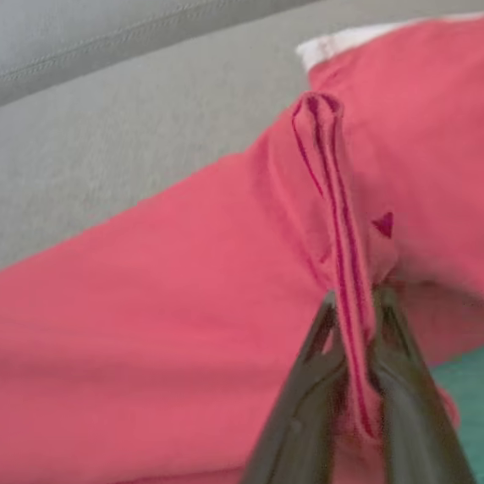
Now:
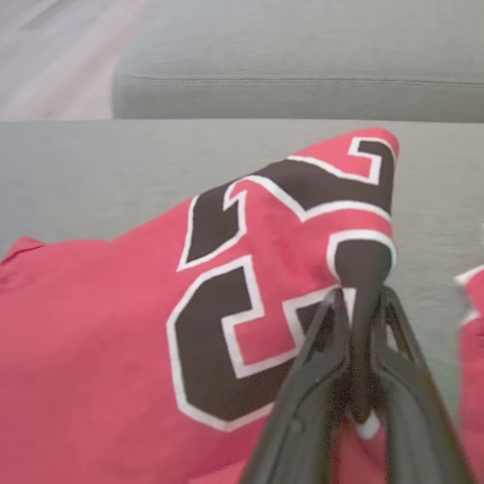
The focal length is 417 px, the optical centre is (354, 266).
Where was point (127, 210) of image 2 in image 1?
out of view
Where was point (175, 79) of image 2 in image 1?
[24, 67]
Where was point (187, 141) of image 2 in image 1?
[31, 104]
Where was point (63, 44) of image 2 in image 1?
out of view
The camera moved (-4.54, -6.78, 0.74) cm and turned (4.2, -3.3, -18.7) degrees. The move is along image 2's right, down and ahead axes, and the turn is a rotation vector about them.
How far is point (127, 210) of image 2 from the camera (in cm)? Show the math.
Match in image 1: out of view, so can't triangulate
Estimated depth ~ 25.0 cm
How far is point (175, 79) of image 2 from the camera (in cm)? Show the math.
Match in image 1: (24, 67)
Lens distortion: too large to triangulate
Estimated depth ~ 44.9 cm
